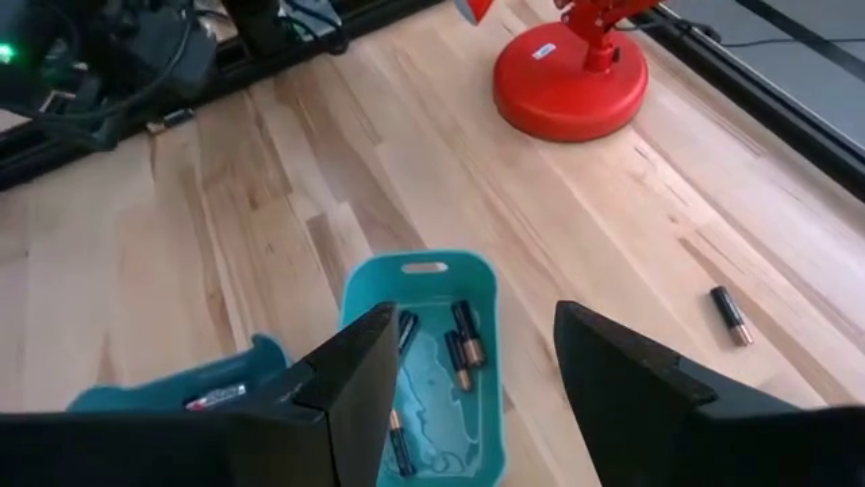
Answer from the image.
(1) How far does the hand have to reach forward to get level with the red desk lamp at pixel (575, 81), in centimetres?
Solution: 34.2
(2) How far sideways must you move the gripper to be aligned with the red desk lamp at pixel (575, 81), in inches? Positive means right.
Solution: +4.5
